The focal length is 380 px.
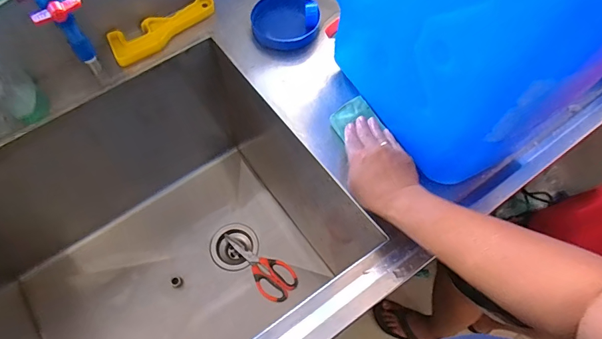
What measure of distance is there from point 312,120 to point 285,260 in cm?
41.1

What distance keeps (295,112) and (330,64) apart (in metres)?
0.12

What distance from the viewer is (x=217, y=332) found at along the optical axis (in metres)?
0.80

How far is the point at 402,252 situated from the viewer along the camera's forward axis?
1.636 feet

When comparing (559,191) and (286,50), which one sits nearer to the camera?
(286,50)

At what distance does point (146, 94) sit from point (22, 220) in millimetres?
475

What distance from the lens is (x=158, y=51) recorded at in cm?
64.0

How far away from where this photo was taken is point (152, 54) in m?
0.64

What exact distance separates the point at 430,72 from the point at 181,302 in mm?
710

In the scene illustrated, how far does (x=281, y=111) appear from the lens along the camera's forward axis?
60.1 centimetres

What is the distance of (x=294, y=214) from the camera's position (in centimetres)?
91.7

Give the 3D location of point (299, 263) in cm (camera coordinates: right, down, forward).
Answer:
(-0.8, 22.0, 87.6)

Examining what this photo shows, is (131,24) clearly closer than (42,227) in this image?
Yes

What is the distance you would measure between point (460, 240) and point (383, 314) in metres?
1.00

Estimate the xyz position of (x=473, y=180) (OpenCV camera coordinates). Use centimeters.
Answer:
(24.1, 1.7, 55.7)

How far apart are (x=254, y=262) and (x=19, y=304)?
50.3 centimetres

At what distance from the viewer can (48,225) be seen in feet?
3.06

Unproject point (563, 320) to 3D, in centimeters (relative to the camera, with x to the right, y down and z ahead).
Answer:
(21.9, 12.7, 33.4)

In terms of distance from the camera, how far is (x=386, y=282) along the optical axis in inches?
18.67

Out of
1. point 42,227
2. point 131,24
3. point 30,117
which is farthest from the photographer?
point 42,227

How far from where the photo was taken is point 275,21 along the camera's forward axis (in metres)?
0.68

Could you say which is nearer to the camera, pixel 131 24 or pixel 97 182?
pixel 131 24

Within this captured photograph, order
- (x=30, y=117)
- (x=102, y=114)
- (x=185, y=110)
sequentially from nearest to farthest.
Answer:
(x=30, y=117), (x=102, y=114), (x=185, y=110)
